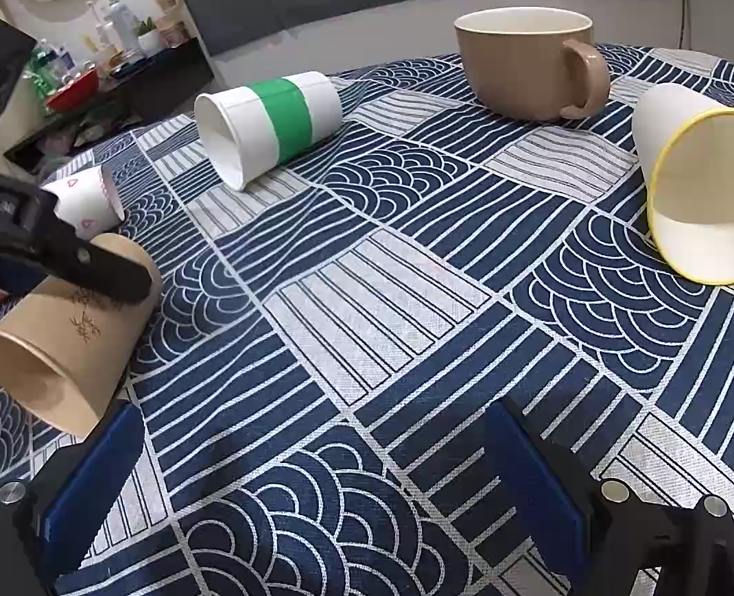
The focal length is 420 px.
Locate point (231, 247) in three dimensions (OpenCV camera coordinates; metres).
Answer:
(-0.078, -0.029, 0.235)

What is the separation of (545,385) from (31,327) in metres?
0.192

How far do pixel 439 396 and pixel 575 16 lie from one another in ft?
0.918

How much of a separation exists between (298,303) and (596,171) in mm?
178

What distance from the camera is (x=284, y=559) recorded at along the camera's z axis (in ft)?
0.363

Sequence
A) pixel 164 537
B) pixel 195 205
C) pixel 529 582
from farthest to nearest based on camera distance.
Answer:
pixel 195 205 > pixel 164 537 > pixel 529 582

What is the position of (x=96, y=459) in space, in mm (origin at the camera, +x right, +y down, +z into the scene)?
(-62, 39, 79)

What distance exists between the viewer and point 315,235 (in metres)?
0.220

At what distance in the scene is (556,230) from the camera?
0.594 feet

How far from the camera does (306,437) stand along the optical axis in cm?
14.1

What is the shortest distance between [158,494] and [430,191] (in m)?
0.198

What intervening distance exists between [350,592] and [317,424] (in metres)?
0.061

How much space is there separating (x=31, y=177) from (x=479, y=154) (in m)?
1.403

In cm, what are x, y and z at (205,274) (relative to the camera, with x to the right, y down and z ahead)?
(-8.9, -1.3, 22.2)

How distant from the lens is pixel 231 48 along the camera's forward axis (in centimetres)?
92.2

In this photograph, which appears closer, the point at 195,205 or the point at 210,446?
the point at 210,446

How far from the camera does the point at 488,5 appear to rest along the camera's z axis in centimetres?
72.8

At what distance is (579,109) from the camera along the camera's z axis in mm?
225

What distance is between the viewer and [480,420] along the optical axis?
0.131m

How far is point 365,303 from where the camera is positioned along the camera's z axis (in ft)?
0.589

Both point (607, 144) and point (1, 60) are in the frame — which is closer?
point (1, 60)

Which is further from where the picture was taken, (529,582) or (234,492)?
(234,492)

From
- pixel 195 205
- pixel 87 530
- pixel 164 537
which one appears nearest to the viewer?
pixel 87 530
